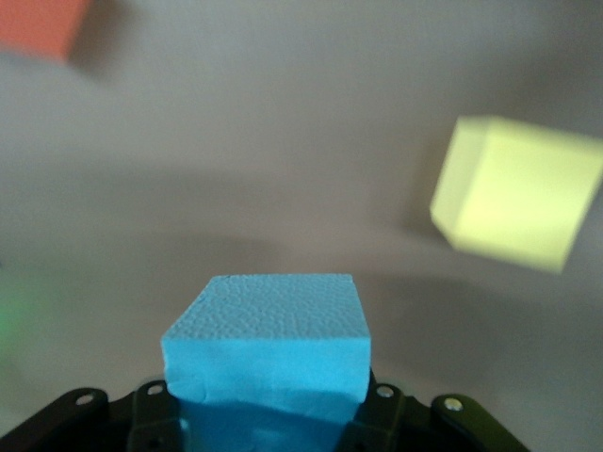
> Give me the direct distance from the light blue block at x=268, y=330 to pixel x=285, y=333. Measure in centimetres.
0.6 centimeters
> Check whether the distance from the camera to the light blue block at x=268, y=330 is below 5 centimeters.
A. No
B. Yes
A
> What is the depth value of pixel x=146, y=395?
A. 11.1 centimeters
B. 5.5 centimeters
A
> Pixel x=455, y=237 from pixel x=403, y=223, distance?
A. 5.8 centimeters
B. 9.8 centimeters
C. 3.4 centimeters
A
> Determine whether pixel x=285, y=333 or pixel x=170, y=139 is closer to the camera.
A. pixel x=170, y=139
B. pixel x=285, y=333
B
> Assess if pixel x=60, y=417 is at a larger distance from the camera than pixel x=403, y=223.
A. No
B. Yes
A
